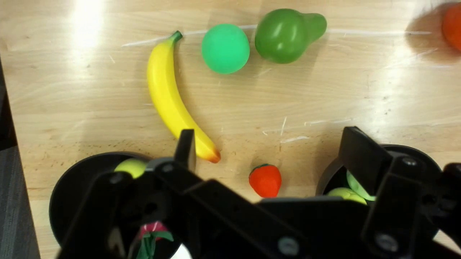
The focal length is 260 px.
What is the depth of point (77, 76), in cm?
38.2
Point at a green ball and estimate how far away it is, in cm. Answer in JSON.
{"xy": [225, 49], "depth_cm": 31.1}
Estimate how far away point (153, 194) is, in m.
0.100
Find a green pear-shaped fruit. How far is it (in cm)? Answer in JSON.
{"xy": [282, 36], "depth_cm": 29.6}
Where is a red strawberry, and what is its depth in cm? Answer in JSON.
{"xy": [265, 181], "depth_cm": 35.9}
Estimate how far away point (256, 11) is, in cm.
36.5
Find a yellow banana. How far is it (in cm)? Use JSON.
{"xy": [167, 97], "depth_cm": 34.1}
